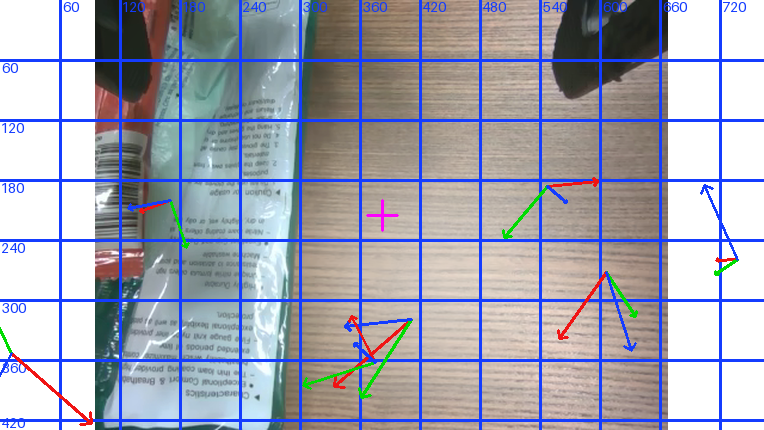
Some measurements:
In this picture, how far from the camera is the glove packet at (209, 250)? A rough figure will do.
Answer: The camera is 13 centimetres from the glove packet at (209, 250).
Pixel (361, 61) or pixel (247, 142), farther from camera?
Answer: Pixel (361, 61) is further away.
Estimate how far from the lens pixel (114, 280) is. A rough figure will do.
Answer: It's about 13 centimetres away.
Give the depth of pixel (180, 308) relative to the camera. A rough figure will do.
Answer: It's 12 centimetres away.
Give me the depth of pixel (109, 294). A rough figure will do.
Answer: I'd estimate 13 centimetres.
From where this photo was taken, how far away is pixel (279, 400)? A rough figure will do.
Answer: I'd estimate 12 centimetres.
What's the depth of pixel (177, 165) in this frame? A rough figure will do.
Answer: Estimated at 12 centimetres.
